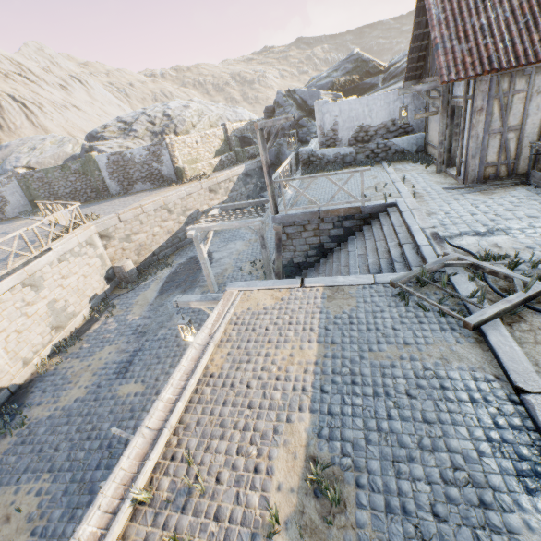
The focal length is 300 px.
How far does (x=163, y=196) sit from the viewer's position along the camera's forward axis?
57.7 feet

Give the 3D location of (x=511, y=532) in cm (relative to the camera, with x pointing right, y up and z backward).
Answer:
(186, -202, -235)

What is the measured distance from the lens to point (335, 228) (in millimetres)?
10226

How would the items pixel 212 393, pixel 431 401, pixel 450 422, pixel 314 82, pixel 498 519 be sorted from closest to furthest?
pixel 498 519 < pixel 450 422 < pixel 431 401 < pixel 212 393 < pixel 314 82

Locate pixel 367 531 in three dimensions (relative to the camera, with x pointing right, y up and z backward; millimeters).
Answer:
(807, -2170, -2487)

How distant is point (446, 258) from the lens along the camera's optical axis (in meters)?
5.54

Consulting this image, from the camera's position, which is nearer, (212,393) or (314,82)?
(212,393)

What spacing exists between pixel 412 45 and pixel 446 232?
8.85 meters

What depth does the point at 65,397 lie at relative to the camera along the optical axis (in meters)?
9.05

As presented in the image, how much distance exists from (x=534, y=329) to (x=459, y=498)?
2.61 meters

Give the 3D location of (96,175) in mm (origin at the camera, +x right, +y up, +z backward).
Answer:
(-13121, 7125, -21817)

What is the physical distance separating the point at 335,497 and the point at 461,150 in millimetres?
10390

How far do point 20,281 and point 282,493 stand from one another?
39.4 ft

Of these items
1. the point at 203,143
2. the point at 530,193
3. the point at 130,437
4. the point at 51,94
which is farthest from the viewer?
the point at 51,94

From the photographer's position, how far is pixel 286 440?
129 inches

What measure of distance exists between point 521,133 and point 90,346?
615 inches

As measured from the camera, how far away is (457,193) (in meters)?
8.85

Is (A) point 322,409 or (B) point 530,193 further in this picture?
(B) point 530,193

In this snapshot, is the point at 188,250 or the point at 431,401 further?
the point at 188,250

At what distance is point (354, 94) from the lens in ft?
87.7

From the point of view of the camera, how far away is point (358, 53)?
2685 cm

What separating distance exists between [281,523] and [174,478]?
1.23m

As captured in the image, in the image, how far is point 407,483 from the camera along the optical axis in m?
2.74
